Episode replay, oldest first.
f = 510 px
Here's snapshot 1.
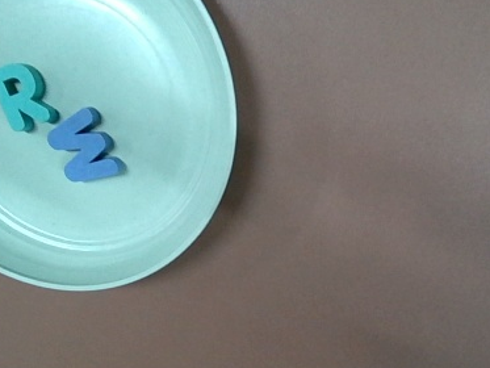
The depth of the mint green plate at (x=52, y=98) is 301 millimetres.
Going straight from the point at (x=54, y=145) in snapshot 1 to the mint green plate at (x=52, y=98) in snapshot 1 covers 26 millimetres.
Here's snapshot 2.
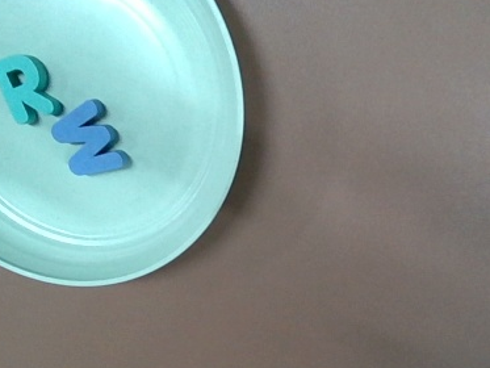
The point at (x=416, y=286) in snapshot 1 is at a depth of 292 millimetres.
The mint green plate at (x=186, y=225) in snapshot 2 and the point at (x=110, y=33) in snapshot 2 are 107 millimetres apart.
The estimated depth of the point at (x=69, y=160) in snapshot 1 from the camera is 306 millimetres.
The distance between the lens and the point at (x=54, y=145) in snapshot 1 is 298 millimetres.
